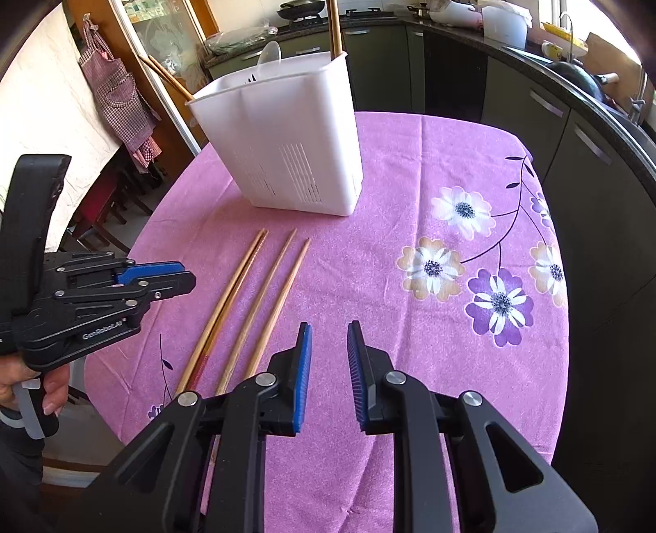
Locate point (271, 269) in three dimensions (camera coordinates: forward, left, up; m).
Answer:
(0.248, 0.054, 0.001)

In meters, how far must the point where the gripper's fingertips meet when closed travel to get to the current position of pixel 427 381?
0.097

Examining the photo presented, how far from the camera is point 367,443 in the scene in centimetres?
15.4

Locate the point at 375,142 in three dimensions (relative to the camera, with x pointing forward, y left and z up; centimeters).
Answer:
(31.8, -7.0, 17.9)

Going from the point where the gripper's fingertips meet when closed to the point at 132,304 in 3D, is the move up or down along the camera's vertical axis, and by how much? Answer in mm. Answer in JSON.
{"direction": "up", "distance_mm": 18}

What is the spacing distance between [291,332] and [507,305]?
0.193 m

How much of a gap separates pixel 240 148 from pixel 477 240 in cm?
24.4

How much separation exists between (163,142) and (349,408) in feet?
4.872

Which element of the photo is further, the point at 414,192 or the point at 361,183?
the point at 361,183

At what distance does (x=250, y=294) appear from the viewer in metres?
0.239

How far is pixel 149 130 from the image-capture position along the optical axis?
2.973 ft

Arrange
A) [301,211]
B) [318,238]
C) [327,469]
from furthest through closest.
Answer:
[301,211] > [318,238] > [327,469]

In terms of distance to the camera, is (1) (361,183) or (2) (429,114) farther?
(2) (429,114)

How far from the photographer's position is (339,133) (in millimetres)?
174

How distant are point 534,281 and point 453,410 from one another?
0.637 feet

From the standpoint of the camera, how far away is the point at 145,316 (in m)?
0.256

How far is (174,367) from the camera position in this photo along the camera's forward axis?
216mm

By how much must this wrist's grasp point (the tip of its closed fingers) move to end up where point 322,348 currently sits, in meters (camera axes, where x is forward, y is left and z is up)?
(0.070, 0.004, -0.027)

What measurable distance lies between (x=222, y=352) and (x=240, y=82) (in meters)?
0.265

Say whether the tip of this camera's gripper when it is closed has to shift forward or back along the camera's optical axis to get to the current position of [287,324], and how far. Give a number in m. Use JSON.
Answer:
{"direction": "forward", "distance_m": 0.086}

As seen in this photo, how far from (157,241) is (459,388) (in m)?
0.415

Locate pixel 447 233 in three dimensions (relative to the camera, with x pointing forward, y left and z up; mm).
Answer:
(226, -120, 36)

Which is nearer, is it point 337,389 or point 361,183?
point 337,389

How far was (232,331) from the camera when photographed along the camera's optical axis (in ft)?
0.732

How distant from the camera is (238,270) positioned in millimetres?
252

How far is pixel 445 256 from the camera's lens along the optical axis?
21.5 centimetres

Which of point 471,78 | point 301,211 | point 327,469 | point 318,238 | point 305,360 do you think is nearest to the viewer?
point 305,360
